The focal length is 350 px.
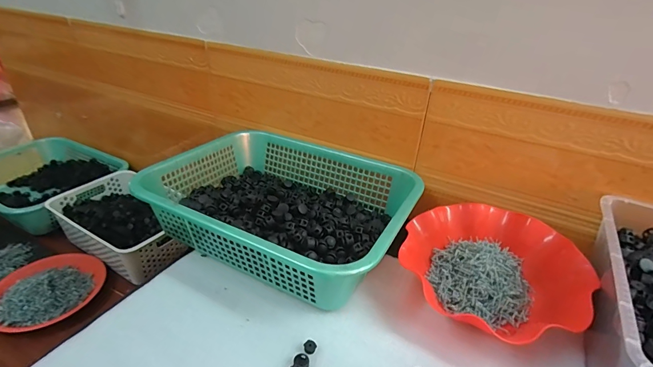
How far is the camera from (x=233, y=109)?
2.477 feet

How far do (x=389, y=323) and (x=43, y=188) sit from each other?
1.086 meters

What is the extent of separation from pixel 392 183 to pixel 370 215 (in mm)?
67

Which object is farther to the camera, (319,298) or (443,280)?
(443,280)

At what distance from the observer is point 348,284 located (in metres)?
0.431

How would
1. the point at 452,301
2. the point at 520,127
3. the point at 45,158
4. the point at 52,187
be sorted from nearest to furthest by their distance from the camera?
the point at 452,301 < the point at 520,127 < the point at 52,187 < the point at 45,158

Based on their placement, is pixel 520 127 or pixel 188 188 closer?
pixel 520 127

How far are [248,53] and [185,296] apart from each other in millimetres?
455

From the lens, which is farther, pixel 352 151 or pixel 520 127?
pixel 352 151

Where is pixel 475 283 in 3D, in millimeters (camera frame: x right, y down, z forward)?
(192, 129, 451)

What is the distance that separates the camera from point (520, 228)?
520mm

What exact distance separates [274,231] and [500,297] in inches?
12.15

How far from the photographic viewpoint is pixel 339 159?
655 mm

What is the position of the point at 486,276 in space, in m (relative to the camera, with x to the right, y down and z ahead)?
(0.207, 0.121, 0.452)

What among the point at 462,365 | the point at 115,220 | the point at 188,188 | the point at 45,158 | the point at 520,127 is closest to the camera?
the point at 462,365

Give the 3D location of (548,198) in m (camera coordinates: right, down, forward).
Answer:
(0.332, 0.022, 0.523)

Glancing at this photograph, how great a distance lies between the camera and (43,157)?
1.113 meters

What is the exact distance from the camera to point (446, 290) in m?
0.461

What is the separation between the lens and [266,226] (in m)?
0.492

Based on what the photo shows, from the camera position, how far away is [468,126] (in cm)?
53.0

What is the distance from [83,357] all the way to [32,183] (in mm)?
915

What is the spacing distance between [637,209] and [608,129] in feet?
0.378

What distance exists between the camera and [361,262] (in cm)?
38.5
